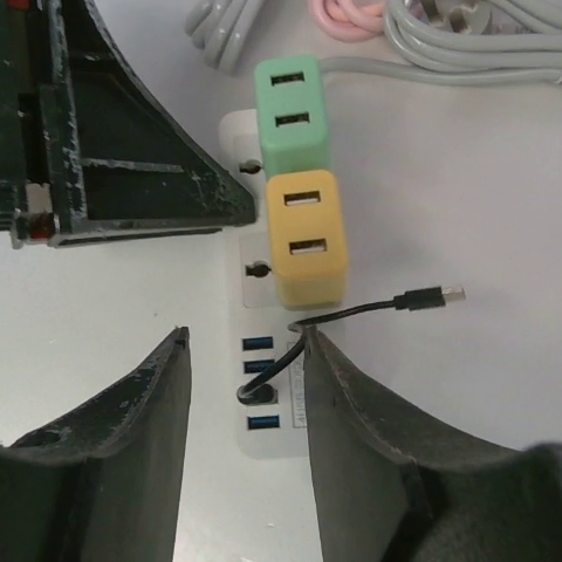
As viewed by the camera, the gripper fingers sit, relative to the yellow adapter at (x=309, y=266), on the left.
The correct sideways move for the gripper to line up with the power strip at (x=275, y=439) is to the right.
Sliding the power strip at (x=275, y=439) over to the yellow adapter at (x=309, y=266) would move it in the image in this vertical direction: up.
